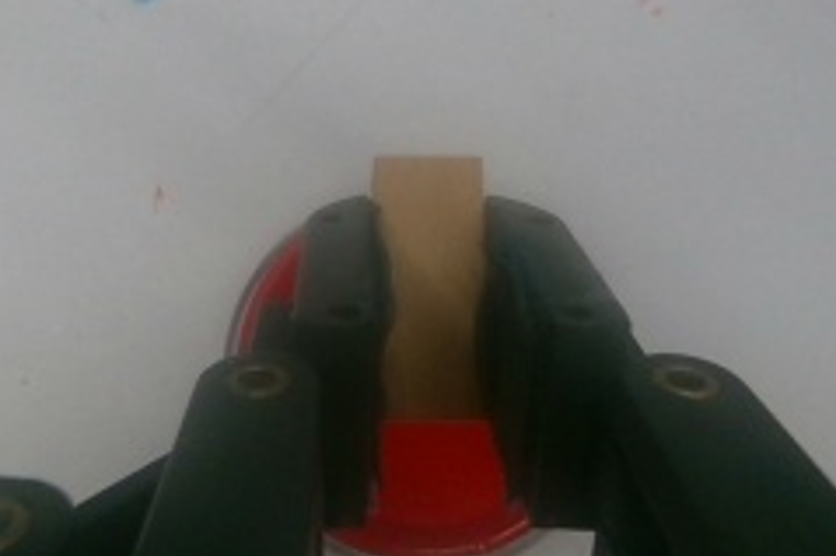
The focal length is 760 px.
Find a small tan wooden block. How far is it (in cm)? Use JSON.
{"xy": [424, 187], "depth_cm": 10.2}
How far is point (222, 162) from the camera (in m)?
0.184
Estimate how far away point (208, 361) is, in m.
0.166
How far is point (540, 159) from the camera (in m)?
0.193
